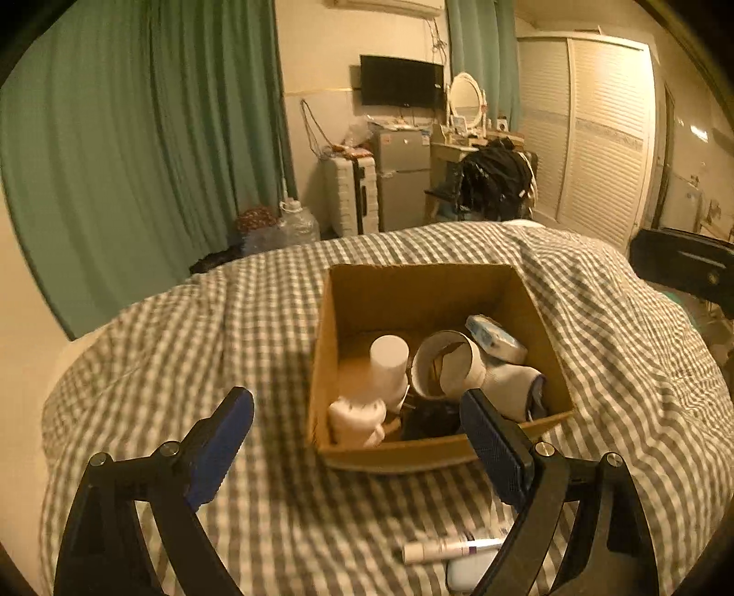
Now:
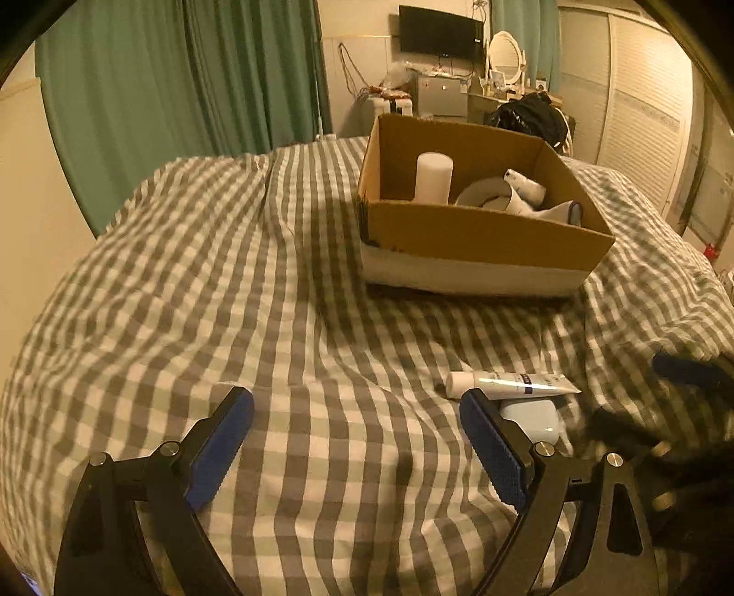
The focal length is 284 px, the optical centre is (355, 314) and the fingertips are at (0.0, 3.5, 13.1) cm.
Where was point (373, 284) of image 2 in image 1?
[335, 468]
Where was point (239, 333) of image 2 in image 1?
[230, 544]
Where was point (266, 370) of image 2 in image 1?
[257, 571]
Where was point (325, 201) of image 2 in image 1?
[283, 355]
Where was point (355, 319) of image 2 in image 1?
[321, 501]
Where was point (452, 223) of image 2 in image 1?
[406, 453]
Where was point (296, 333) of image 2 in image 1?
[274, 535]
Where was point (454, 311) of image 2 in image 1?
[412, 479]
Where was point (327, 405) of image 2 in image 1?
out of view
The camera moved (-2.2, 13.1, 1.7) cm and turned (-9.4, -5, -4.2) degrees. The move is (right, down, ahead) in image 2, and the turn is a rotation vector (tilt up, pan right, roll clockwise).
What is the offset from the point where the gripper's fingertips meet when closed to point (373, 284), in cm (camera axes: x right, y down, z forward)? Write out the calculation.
Same point in image 1: (335, 468)
Lens distortion: too large to triangulate
Estimated depth ≈ 25.7 cm
Right of the camera = (x - centre x) · depth / focal length = (373 - 355) · 25.7 / 284 = 1.6 cm
Down from the camera = (y - centre y) · depth / focal length = (284 - 314) · 25.7 / 284 = -2.7 cm
From the fingertips = (right, down, depth) - fingertips = (1.6, -2.7, 25.7) - (0.0, 3.5, 13.1) = (1.6, -6.2, 12.6) cm
Between the fingers? no
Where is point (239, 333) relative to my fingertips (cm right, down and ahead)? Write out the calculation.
Same point in image 1: (230, 544)
Lens distortion: too large to triangulate
Estimated depth ≈ 16.6 cm
Right of the camera ≈ -7.2 cm
Down from the camera ≈ 1.2 cm
From the fingertips = (right, down, depth) - fingertips = (-7.2, 1.2, 16.6) - (0.0, 3.5, 13.1) = (-7.2, -2.3, 3.5) cm
Between the fingers? no
